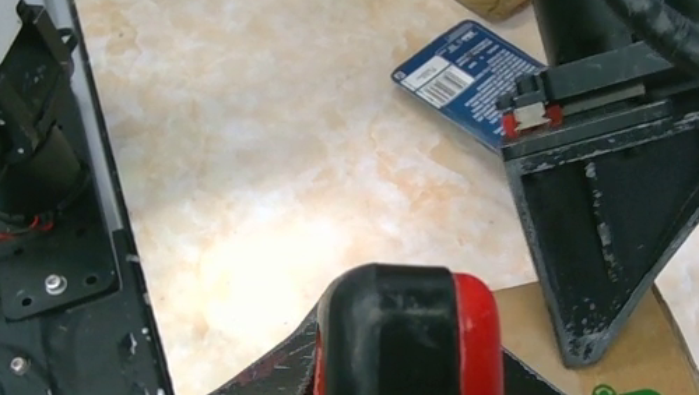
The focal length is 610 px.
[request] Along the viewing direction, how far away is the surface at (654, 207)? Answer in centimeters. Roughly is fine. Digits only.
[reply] 18
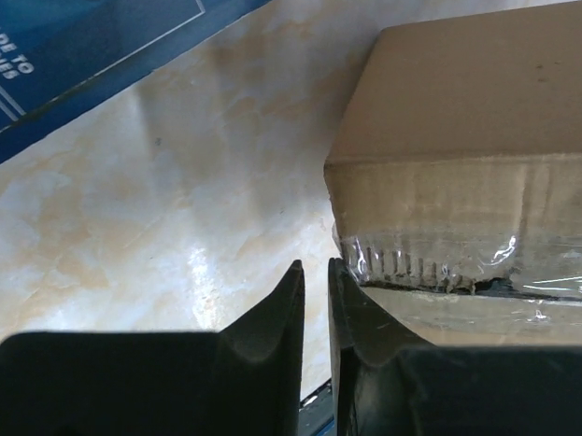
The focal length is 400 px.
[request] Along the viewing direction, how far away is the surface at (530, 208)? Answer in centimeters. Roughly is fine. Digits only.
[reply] 11
